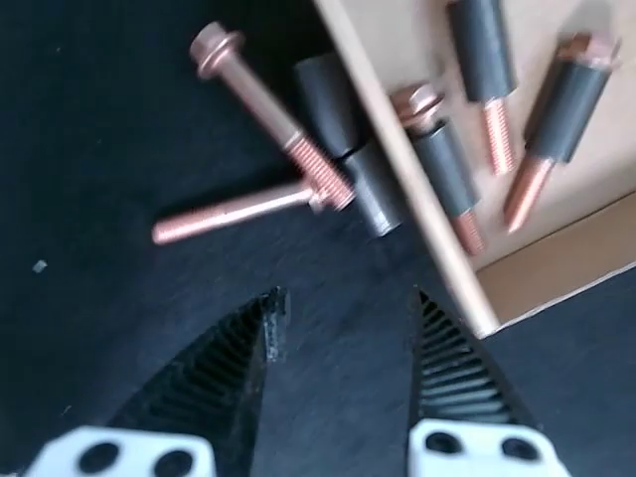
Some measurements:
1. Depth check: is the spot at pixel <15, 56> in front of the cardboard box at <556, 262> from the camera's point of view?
Yes
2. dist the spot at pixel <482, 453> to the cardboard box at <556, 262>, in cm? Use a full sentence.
A string stretched from the spot at pixel <482, 453> to the cardboard box at <556, 262> would measure 14.6cm.
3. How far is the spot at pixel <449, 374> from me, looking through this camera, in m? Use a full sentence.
The distance from the camera to the spot at pixel <449, 374> is 0.094m.
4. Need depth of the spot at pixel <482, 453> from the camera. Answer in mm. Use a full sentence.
Looking through the camera, the spot at pixel <482, 453> is about 74mm away.
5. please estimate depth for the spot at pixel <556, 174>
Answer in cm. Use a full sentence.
The camera sees the spot at pixel <556, 174> at a depth of 19.7cm.
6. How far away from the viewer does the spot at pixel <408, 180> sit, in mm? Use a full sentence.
The spot at pixel <408, 180> has a depth from the camera of 162mm.
